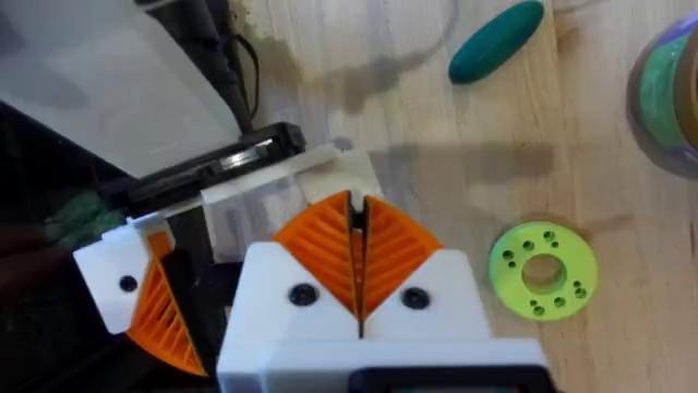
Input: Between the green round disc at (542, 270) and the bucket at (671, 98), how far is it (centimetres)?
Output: roughly 17.1 cm
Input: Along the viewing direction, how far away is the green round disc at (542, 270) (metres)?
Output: 0.366 m.
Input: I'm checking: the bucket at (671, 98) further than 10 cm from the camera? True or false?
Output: true
